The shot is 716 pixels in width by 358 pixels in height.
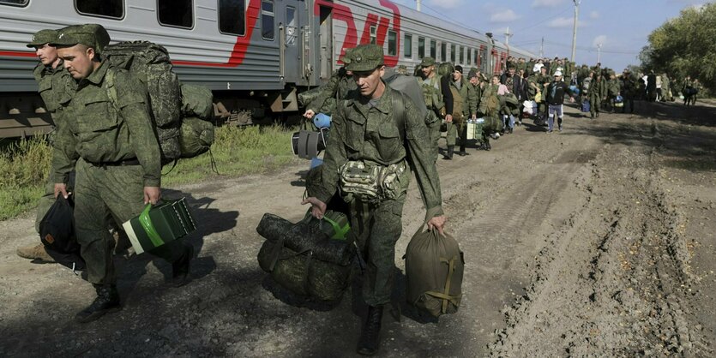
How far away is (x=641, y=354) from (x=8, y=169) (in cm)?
733

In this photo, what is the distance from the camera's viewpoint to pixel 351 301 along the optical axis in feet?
12.8

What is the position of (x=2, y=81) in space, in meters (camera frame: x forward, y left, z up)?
(7.09, 4.64, 1.27)

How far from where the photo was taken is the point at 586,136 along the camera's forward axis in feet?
45.6

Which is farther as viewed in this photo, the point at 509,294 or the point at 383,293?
the point at 509,294

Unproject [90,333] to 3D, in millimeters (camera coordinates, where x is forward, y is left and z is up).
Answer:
(3316, 1631, -943)

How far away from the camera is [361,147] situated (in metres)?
3.25

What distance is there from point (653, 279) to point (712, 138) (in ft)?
37.5

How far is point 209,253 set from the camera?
4797 mm

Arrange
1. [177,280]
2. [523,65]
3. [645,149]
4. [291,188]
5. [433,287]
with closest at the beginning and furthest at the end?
[433,287]
[177,280]
[291,188]
[645,149]
[523,65]

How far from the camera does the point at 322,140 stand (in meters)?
5.89

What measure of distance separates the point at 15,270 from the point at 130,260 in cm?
86

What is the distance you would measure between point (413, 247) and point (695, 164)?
27.7ft

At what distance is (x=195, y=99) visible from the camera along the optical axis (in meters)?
3.76

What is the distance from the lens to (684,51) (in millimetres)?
24047

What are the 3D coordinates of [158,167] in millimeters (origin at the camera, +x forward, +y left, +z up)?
(3326, 1221, 71)

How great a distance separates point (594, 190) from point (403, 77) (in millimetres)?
4728

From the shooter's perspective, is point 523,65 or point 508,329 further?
point 523,65

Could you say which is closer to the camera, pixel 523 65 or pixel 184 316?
pixel 184 316

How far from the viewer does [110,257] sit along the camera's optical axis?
3.47 metres

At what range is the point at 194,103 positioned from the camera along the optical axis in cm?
375

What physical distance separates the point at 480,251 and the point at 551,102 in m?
10.7

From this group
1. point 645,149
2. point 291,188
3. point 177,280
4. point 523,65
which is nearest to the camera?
point 177,280
